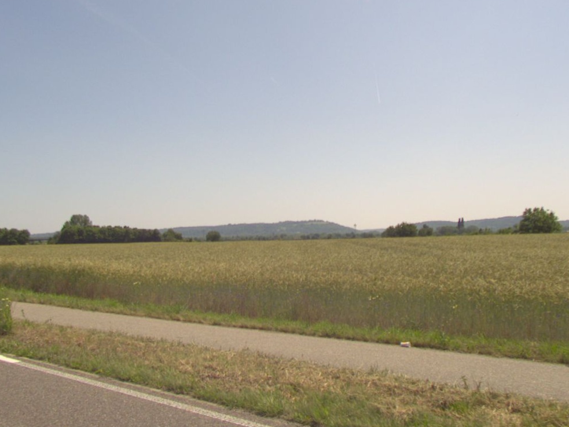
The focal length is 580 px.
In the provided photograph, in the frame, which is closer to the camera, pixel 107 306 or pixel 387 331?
pixel 387 331

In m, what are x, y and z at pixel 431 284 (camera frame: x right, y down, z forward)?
(3.38, 1.61, 13.46)

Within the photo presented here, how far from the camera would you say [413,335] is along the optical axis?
10.8 meters

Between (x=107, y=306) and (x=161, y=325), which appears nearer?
(x=161, y=325)

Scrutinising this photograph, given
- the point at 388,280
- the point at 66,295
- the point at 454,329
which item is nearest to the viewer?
the point at 454,329

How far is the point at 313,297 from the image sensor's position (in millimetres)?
14053

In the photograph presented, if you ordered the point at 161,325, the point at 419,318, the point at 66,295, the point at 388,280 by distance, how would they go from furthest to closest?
the point at 66,295 > the point at 388,280 > the point at 161,325 > the point at 419,318

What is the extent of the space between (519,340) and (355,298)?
14.5 ft

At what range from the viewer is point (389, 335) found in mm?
10999

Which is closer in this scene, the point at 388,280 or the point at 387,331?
the point at 387,331

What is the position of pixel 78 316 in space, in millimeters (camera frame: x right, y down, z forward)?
(-5445, 2650, 14900)

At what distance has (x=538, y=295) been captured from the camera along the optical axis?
10.5 metres

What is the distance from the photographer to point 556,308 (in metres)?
10.7

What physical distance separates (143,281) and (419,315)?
913 cm

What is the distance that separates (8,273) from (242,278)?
492 inches

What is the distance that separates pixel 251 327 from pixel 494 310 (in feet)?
16.4

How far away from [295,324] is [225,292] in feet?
12.4

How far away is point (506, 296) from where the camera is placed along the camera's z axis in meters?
11.7

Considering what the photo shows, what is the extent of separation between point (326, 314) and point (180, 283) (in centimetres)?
529

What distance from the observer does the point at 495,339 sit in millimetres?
10284

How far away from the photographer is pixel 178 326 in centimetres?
1296

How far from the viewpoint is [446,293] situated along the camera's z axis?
12.6 meters

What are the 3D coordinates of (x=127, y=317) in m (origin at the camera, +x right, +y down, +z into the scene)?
(-4.14, 2.66, 14.93)
